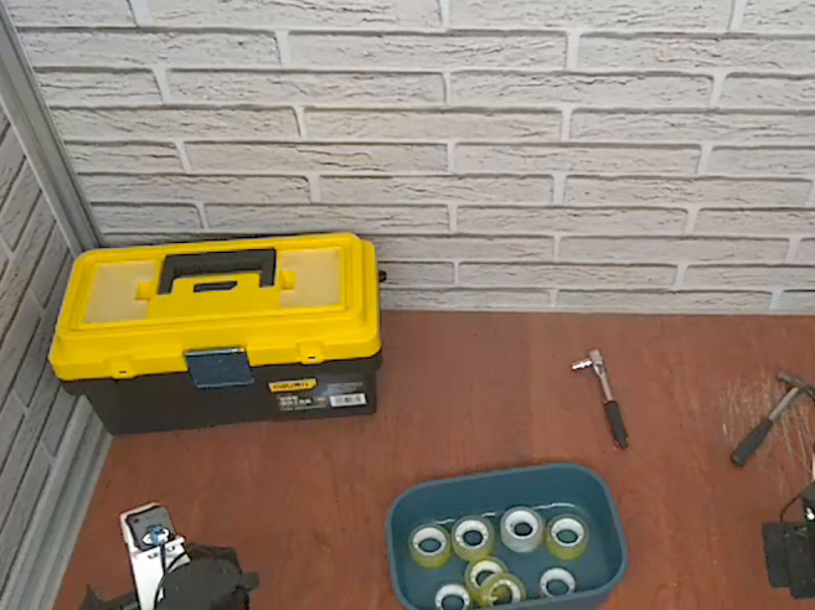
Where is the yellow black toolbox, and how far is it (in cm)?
(163, 334), 98.8 cm
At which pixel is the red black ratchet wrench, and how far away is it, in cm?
(617, 420), 111.0 cm
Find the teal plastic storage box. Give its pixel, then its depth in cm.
(475, 549), 97.8 cm
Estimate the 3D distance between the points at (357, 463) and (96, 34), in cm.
54.8
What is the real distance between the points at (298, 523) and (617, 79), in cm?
61.8
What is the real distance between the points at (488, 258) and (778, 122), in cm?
39.8
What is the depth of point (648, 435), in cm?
111.0
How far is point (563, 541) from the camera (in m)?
0.996
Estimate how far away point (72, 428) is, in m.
1.162
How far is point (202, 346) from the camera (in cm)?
98.2
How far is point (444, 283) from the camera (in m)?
1.229
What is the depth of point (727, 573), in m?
0.989
